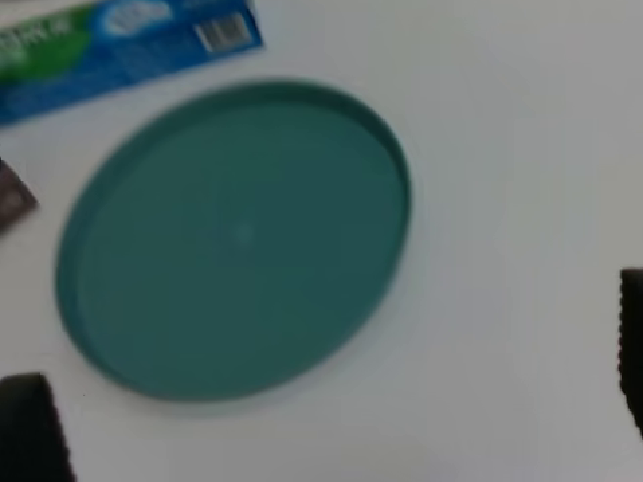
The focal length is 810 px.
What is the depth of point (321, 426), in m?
0.374
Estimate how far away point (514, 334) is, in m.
0.397
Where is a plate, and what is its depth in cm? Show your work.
Position in the image: (232, 234)
Edge pixels: (71, 336), (400, 148)
Apparent size = √((400 - 71)² + (336 - 148)²) = 379 px
Real size ≈ 20.3 cm
Distance from the camera = focal length × real size / apparent size = 810 × 20.3 / 379 = 43.4 cm
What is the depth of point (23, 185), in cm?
50.0
